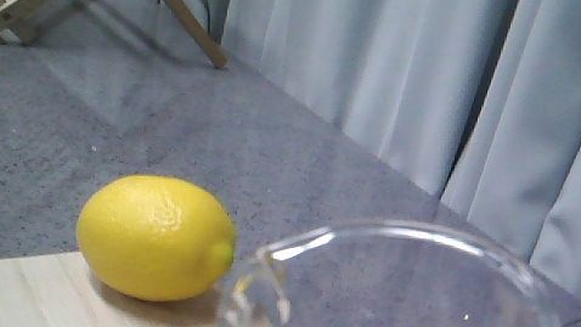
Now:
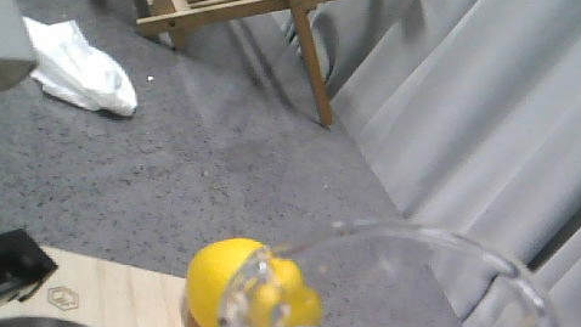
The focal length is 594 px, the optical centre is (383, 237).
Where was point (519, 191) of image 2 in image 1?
[431, 43]
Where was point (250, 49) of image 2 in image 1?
[114, 21]
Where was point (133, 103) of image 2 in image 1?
out of view
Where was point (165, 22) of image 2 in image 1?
[0, 17]
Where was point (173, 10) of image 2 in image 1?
[2, 1]
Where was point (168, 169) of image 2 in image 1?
[47, 158]
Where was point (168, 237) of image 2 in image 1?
[65, 221]
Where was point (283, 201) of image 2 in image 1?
[193, 148]
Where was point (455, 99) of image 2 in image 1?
out of view
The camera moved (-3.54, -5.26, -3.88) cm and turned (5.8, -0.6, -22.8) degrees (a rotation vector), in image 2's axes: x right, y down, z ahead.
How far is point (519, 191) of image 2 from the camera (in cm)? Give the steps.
Same point in image 1: (431, 43)
Lens distortion: small
Corrected for the turn = (431, 43) rotated by (-5.8, 0.6, 22.8) degrees = (494, 140)
Disparity in y = 140 − 191 = -51 px
Pixels from centre = 140 − 237 = -97 px
Depth = (focal length × move down − pixels from centre × move ahead) ÷ disparity = (594 × (-5.26) − (-97) × (-3.88)) ÷ (-51) = (-3124.44 − 376.36) ÷ (-51) = -3500.8 ÷ (-51) = 68.6 cm
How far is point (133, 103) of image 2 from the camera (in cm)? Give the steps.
Same point in image 1: out of view, so can't triangulate
Depth ≈ 54.9 cm
